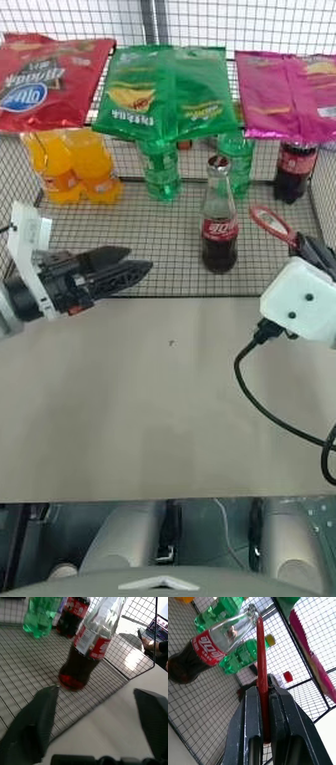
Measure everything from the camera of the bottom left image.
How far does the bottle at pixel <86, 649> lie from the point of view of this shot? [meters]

roughly 0.193 metres

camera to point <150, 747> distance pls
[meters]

roughly 0.079 metres

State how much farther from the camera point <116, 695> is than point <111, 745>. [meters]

roughly 0.090 metres

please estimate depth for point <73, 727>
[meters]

roughly 0.183 metres

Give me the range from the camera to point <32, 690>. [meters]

roughly 0.201 metres

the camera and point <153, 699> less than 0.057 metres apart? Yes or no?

no

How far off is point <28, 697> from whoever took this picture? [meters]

roughly 0.189 metres

